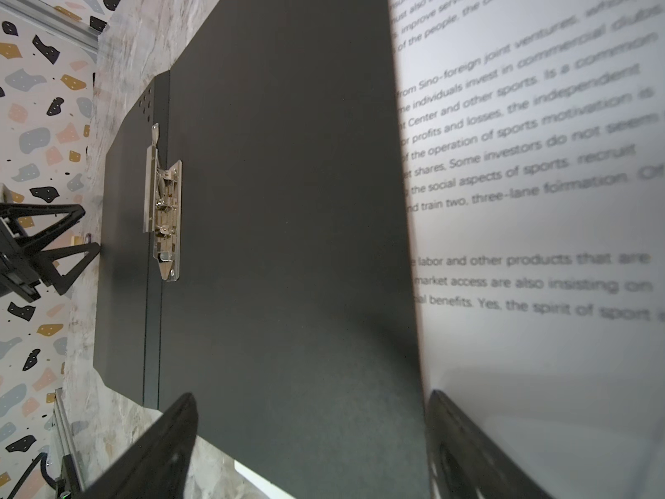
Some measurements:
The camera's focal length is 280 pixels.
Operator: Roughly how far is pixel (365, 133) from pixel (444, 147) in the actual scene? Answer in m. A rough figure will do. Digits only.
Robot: 0.03
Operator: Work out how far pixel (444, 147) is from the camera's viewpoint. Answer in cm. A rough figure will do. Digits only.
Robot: 10
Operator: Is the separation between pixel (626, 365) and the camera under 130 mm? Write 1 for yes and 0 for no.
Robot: 1
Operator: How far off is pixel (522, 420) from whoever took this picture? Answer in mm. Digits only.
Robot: 84
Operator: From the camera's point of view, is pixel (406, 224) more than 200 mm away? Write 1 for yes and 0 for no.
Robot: 0
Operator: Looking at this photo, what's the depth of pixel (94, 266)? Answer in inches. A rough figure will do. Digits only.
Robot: 17
